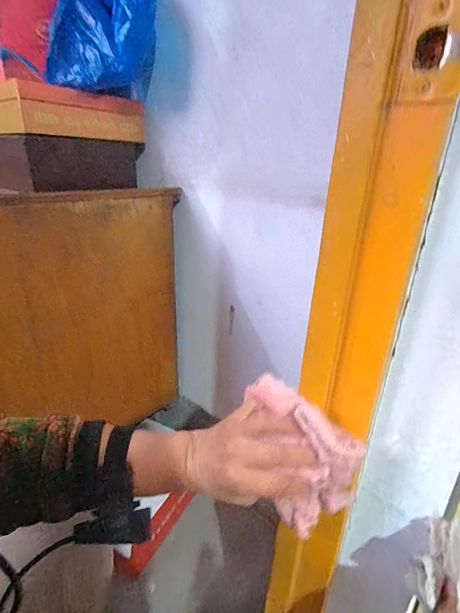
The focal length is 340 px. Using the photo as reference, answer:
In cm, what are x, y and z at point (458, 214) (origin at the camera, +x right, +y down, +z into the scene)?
(16.1, -6.4, 23.4)

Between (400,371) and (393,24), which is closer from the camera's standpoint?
(393,24)

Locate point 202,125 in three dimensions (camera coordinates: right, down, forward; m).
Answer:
(-0.058, -0.390, 0.734)

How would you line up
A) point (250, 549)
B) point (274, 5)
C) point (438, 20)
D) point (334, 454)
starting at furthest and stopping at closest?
point (250, 549), point (274, 5), point (334, 454), point (438, 20)

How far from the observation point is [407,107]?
0.22m

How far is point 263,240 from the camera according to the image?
71.8 cm

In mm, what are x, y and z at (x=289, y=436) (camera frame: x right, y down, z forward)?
(55, 118, 311)

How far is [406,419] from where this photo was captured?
0.968ft

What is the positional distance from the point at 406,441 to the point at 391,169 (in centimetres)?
23.0

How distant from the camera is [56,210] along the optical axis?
0.60 m

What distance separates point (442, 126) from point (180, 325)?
2.491ft

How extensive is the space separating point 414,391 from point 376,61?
24.7 centimetres

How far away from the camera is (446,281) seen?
249 millimetres

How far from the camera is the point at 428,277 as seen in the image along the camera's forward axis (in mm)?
256

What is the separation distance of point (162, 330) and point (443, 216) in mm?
736

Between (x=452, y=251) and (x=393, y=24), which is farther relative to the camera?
(x=452, y=251)

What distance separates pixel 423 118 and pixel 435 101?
10 millimetres

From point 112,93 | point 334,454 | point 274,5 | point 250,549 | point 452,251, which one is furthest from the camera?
point 250,549

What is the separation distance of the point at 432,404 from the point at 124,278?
2.133ft

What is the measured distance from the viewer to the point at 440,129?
217 mm

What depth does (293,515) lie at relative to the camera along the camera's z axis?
12.42 inches

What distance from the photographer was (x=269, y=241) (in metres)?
0.71

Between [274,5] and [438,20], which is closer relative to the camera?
[438,20]
